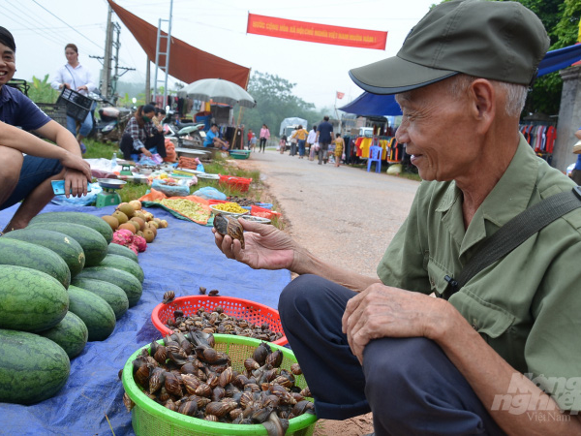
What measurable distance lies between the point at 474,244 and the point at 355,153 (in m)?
20.8

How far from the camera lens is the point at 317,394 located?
1.86 meters

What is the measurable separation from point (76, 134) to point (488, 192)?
9777 mm

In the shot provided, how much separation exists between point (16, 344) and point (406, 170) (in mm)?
19510

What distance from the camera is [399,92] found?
1.53 metres

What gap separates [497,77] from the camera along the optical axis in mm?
1434

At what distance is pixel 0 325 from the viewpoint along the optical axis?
2070 mm

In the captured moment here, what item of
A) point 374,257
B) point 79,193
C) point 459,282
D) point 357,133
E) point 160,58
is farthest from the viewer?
point 357,133

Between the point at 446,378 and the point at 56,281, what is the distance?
1807 mm

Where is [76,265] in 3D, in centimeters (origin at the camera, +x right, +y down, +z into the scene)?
(-125, 28, 278)

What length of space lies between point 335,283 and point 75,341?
137cm

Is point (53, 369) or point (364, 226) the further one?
point (364, 226)

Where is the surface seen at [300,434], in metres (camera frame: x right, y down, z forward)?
(0.04, 0.87, 1.95)

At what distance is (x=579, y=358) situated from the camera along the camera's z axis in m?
1.19

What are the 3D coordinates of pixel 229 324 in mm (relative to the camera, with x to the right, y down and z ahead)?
(-362, 634, 2885)

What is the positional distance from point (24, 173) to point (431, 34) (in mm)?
3225

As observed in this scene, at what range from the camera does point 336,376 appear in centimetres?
185

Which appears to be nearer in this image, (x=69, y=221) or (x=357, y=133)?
(x=69, y=221)

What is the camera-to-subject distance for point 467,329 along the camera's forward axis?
1.31 metres

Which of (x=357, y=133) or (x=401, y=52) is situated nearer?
(x=401, y=52)

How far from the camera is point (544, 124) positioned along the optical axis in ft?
51.4

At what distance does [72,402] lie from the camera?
2.07 metres

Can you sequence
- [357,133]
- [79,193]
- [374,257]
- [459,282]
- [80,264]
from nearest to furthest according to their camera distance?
[459,282]
[80,264]
[79,193]
[374,257]
[357,133]
